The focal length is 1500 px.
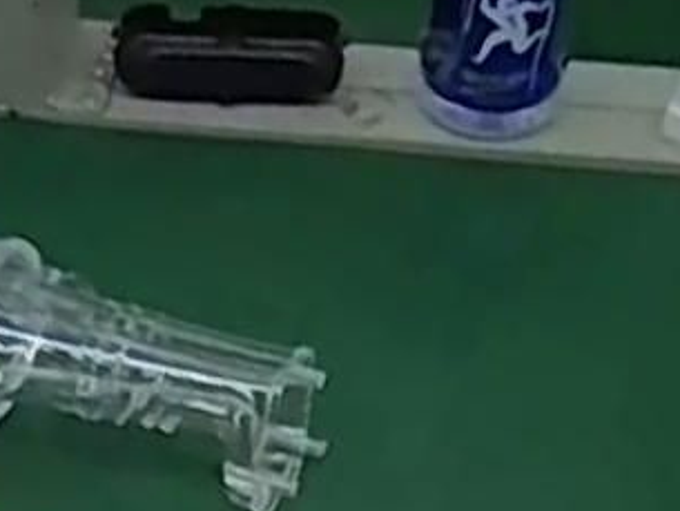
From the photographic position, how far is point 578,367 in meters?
0.688

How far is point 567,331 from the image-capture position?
695 mm

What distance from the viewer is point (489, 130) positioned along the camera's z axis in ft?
2.434

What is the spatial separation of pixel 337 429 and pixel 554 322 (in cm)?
11.4

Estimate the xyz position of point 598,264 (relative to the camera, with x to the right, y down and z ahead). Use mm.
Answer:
(118, 5, 699)

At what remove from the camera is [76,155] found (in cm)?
77.9

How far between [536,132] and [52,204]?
0.829ft

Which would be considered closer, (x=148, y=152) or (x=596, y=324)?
(x=596, y=324)

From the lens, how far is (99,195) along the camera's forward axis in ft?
2.574

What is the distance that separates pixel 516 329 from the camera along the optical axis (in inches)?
27.76

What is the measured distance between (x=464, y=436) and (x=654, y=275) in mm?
111

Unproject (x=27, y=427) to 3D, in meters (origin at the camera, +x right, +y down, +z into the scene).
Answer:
(-0.125, 0.069, 0.594)

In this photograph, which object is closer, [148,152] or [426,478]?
[426,478]

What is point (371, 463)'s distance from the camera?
70.6 centimetres

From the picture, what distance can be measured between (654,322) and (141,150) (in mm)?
275

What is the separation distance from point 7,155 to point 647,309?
334mm

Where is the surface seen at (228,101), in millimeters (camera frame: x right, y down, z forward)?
(-55, -75, 743)

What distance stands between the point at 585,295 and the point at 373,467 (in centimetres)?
12.6

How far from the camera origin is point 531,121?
28.98 inches

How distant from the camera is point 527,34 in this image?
0.695 metres
